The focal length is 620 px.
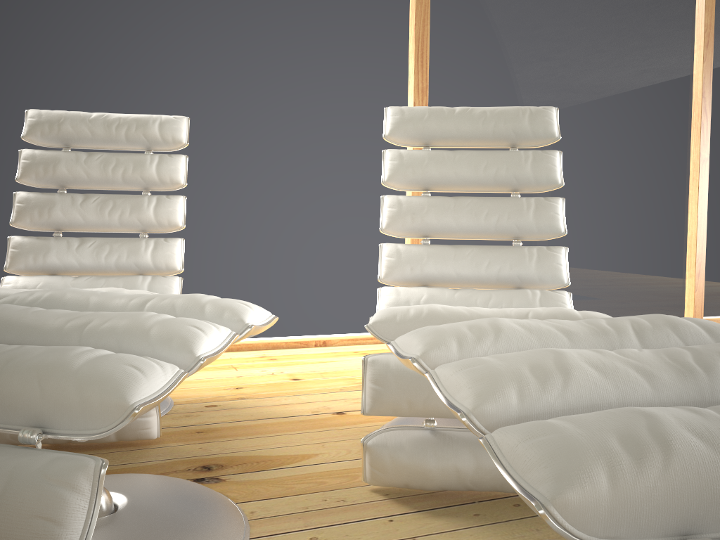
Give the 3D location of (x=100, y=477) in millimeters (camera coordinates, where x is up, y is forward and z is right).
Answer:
(-251, 692, -288)

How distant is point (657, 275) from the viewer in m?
3.66

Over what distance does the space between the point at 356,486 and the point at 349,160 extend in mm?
1862

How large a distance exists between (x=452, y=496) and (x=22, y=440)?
873mm

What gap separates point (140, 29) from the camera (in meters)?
2.62

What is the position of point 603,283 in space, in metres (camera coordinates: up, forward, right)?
(-0.18, 3.53, 1.38)

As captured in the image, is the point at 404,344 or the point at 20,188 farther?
the point at 20,188

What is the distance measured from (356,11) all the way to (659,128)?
6.34 ft

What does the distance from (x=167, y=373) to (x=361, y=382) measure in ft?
4.89

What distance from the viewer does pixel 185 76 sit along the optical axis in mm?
2692

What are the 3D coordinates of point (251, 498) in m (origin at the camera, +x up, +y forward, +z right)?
(-0.51, 1.29, -0.23)

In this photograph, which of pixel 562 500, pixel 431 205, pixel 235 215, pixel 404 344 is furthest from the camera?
pixel 235 215

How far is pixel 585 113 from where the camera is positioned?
3.43 metres

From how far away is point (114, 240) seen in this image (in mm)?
2105

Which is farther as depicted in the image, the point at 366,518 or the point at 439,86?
the point at 439,86

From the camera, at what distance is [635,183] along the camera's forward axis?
3.58m

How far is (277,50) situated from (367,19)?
48 cm

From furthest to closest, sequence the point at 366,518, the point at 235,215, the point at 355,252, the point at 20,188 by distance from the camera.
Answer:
the point at 355,252, the point at 235,215, the point at 20,188, the point at 366,518

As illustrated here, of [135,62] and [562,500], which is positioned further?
[135,62]

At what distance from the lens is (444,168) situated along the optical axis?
1.94 m

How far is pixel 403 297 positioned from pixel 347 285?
1211 millimetres

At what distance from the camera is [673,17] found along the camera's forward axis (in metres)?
3.62

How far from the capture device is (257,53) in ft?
9.17
